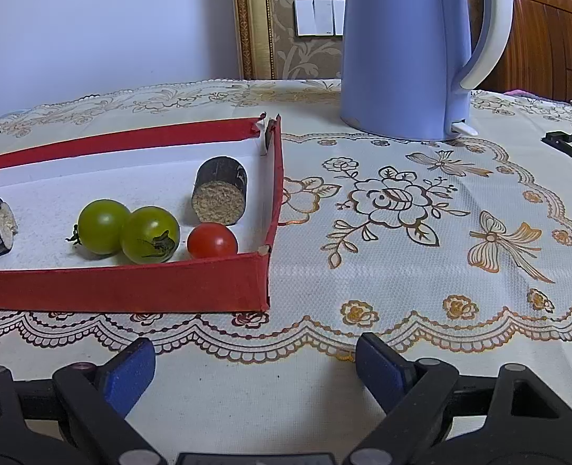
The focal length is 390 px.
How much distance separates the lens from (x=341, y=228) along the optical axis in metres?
0.244

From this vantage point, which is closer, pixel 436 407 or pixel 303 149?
pixel 436 407

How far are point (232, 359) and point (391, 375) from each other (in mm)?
81

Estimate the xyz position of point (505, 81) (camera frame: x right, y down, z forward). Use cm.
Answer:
(57.4, -39.2, 85.6)

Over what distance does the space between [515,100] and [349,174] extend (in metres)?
0.450

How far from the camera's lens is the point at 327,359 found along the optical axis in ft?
0.529

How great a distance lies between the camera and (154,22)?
82.8 cm

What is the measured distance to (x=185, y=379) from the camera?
15.3 cm

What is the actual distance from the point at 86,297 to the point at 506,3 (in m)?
0.378

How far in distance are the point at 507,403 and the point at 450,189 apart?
23.5 centimetres

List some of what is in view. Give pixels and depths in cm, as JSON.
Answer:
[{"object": "table", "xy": [418, 267], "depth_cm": 20.9}]

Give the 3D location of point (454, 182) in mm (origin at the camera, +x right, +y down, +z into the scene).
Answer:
(134, -40, 292)

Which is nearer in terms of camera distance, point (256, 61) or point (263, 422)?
point (263, 422)

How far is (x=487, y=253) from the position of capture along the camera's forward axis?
21.7cm

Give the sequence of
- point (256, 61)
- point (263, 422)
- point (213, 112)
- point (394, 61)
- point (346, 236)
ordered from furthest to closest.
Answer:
point (256, 61) > point (213, 112) > point (394, 61) > point (346, 236) > point (263, 422)

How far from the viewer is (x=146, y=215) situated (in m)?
0.203

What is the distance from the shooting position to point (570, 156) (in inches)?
14.06

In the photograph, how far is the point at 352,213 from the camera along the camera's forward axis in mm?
258
